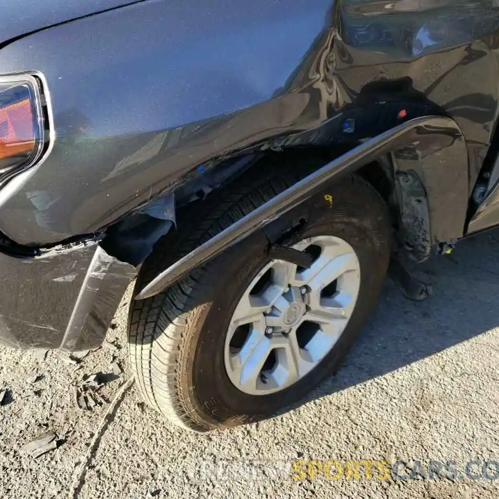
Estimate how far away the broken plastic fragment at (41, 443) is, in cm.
210.3
